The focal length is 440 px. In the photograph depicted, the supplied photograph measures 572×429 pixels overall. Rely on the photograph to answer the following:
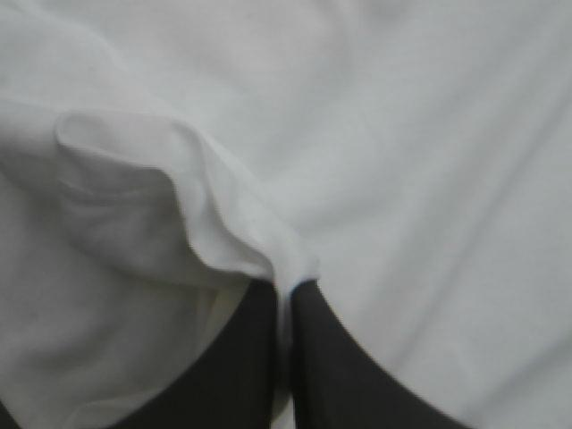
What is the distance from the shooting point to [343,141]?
0.513ft

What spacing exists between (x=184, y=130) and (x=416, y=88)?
8.2 cm

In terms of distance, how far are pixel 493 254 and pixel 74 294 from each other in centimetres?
15.3

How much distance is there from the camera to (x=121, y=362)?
0.148 meters

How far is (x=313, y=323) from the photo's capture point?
0.090 m

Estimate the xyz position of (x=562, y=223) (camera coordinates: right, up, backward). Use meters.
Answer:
(0.110, -0.012, -0.176)

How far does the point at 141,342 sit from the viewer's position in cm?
14.6

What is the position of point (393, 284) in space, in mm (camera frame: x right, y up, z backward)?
(42, -35, -168)

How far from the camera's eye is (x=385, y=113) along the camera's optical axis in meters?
0.157

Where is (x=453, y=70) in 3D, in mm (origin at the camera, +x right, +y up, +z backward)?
(61, 44, -158)

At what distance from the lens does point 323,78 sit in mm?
152

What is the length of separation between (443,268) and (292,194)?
0.067m

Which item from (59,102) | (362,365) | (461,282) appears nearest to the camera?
(362,365)

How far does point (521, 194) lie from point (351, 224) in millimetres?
68

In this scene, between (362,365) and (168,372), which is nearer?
(362,365)

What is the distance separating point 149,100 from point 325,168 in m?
0.063

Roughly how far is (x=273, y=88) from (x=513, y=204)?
0.336ft

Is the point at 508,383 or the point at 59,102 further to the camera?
the point at 508,383

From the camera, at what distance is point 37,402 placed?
151mm

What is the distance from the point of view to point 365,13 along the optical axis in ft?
0.494

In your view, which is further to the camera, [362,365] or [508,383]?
[508,383]

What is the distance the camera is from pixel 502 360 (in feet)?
0.603

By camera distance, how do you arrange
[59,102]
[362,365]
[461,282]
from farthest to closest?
[461,282]
[59,102]
[362,365]
